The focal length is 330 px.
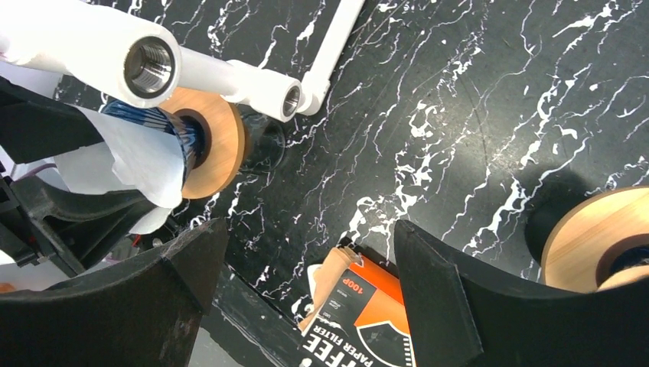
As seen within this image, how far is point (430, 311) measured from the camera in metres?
0.098

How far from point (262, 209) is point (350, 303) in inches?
7.18

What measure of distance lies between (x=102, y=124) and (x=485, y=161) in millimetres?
368

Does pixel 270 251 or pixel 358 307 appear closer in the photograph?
pixel 358 307

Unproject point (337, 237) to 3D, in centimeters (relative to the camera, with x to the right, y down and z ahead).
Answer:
(1.7, 6.7, 44.1)

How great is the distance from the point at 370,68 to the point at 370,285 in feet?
0.845

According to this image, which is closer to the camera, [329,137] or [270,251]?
[329,137]

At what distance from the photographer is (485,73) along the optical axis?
0.362 meters

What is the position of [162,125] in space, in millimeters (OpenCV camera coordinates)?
(-132, -50, 267)

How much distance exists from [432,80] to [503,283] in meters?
0.349

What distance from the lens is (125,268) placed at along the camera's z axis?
88 millimetres

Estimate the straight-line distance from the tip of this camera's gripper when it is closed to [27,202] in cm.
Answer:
13.5

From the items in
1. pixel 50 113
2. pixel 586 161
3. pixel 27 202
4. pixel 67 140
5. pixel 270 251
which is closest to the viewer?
pixel 27 202

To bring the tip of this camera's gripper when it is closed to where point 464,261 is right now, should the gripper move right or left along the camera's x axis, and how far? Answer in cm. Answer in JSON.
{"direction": "right", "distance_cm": 4.7}

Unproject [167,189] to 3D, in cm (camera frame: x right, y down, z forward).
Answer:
(-12.0, 0.2, 25.2)

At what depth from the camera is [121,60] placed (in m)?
0.136

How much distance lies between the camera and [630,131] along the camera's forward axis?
324 mm

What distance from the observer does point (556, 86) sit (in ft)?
1.118

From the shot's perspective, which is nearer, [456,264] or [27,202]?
[456,264]

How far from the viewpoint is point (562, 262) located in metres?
0.231

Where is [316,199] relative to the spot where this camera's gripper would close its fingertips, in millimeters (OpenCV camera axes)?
(-4, 0, 296)

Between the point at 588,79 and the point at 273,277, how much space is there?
442mm

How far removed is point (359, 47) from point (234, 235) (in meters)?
0.316

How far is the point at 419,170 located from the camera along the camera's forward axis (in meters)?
0.396

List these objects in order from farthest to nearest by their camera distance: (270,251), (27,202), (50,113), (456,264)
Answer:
(270,251) → (50,113) → (27,202) → (456,264)

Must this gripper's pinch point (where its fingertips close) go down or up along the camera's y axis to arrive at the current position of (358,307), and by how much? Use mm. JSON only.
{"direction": "down", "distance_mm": 122}

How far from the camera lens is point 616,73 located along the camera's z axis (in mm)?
323
